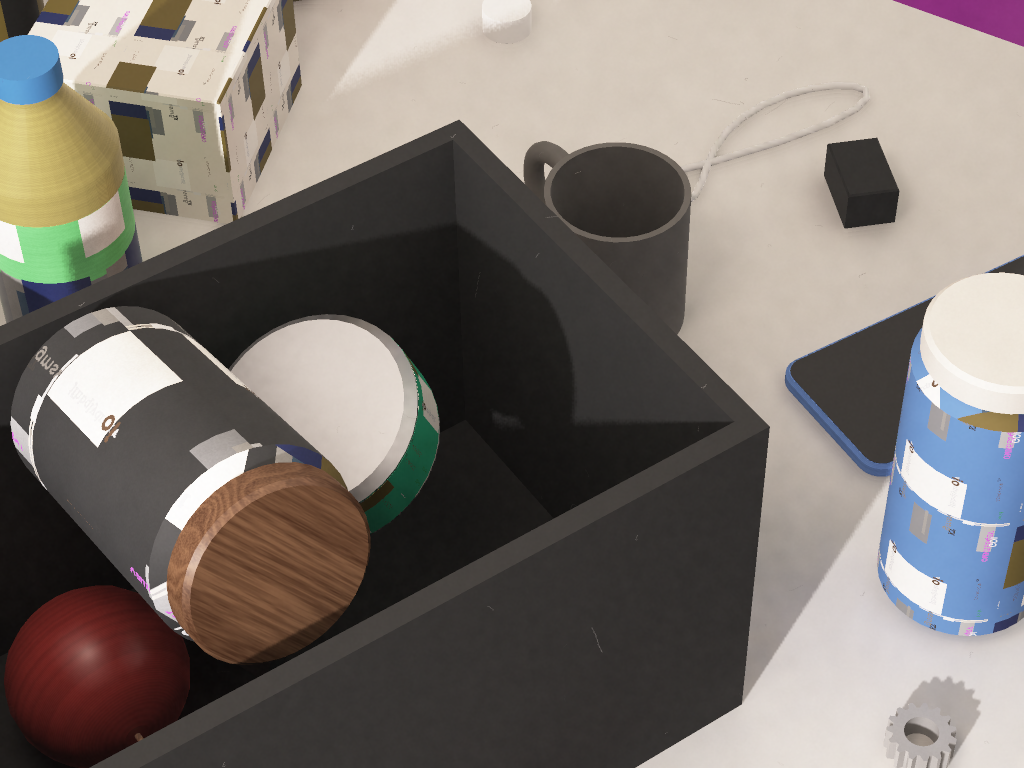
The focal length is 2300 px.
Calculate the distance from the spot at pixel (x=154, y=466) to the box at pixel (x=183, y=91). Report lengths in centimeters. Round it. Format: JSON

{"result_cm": 35}

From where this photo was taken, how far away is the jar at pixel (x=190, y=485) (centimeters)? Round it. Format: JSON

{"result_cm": 75}

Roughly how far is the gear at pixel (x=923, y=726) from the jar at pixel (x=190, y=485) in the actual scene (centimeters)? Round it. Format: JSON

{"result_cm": 33}

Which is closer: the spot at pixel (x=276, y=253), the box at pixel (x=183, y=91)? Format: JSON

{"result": "spot at pixel (x=276, y=253)"}

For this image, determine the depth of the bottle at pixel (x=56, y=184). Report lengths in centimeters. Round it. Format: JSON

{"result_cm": 98}

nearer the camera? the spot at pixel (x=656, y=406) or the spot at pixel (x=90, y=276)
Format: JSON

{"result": "spot at pixel (x=656, y=406)"}

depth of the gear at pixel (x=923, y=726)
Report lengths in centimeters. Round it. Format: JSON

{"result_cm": 92}

